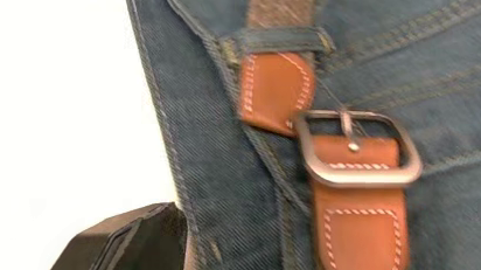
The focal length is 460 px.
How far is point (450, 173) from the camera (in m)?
0.150
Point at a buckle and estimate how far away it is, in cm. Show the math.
Location: (398, 177)
Edges: (301, 149), (416, 149)
Apparent span = 416 - 301 = 115 px
Actual span ≈ 3.6 cm
Depth = focal length · actual span / apparent span = 460 · 3.6 / 115 = 14.4 cm
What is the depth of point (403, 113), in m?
0.159
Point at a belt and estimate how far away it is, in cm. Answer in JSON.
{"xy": [362, 174], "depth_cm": 12.9}
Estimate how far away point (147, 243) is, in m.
0.078
